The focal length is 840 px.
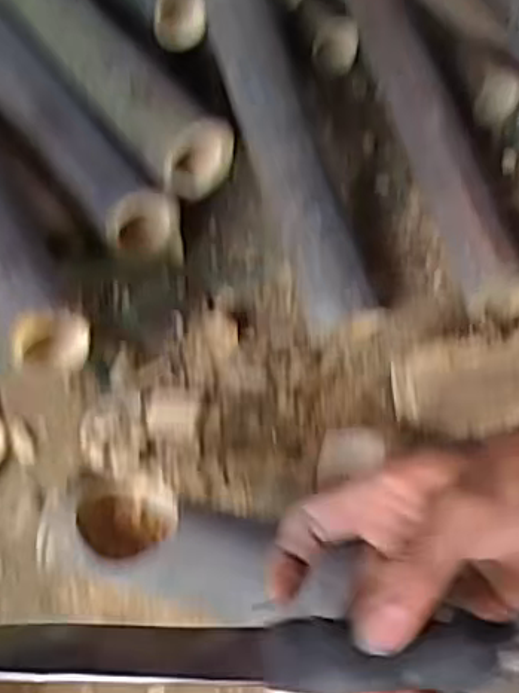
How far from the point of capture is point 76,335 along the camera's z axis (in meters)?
0.67

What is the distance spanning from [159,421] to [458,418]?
260 mm

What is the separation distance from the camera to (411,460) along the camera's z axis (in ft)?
1.26

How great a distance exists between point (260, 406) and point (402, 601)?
1.384 feet

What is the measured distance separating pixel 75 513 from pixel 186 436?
0.645 ft

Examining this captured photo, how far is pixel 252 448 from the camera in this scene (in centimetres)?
73.0

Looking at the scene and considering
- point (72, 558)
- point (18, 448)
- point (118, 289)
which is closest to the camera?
point (72, 558)

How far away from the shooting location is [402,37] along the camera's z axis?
3.022 feet

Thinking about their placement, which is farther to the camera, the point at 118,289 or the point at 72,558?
the point at 118,289

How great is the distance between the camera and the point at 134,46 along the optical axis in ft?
2.92

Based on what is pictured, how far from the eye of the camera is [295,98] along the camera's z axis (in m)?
0.92

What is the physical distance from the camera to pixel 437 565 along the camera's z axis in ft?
1.14

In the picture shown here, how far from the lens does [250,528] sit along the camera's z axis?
0.57 meters

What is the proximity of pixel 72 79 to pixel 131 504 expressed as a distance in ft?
1.58

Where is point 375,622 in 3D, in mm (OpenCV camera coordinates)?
(48, 111, 346)

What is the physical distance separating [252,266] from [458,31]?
376 mm

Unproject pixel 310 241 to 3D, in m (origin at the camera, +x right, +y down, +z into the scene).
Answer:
(0.046, -0.094, 0.743)

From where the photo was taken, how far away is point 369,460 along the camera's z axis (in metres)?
0.66

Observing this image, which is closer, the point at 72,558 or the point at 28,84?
the point at 72,558

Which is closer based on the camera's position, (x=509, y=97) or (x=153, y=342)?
(x=153, y=342)

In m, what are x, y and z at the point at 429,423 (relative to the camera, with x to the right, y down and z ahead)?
(0.142, 0.063, 0.694)

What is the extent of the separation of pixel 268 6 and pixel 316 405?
0.46 metres

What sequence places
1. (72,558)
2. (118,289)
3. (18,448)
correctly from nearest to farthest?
(72,558)
(18,448)
(118,289)
